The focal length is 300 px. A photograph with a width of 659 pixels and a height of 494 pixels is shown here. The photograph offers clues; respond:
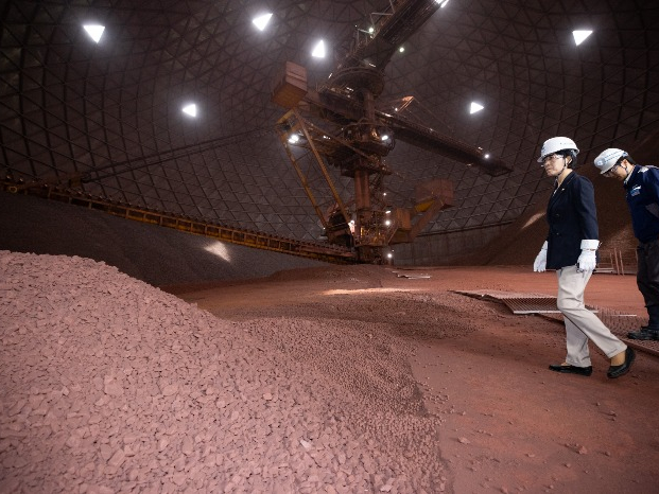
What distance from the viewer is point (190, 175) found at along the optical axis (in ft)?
76.5

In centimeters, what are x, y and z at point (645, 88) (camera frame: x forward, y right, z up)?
(1722, 1820, 912)

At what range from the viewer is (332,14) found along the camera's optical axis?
2091 centimetres

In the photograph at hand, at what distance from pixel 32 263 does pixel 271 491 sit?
235 cm

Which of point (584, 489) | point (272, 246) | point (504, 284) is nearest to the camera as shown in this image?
point (584, 489)

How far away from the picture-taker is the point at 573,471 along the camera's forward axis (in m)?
1.23

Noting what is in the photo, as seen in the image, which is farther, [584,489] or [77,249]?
[77,249]

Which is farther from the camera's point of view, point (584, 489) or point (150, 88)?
point (150, 88)

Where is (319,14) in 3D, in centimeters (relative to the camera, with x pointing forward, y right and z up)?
(2073, -69, 1630)

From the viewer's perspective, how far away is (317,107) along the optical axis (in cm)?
1474

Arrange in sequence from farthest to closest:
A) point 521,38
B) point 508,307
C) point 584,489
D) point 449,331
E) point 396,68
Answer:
point 396,68, point 521,38, point 508,307, point 449,331, point 584,489

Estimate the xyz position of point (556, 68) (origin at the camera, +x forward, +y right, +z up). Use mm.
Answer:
(19895, 15136, 11916)

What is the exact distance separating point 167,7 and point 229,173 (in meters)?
11.2

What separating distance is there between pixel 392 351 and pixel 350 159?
13.9 meters

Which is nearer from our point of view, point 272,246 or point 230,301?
point 230,301

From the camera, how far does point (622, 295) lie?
19.2 ft

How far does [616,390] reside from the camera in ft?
6.35

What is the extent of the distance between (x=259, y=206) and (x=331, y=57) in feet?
43.5

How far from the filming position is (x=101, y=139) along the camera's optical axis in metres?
18.9

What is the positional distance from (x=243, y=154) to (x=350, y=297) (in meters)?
23.6

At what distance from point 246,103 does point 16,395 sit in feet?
86.1

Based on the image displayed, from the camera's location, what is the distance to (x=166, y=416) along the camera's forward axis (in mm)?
1245

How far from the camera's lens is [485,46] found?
2107 centimetres
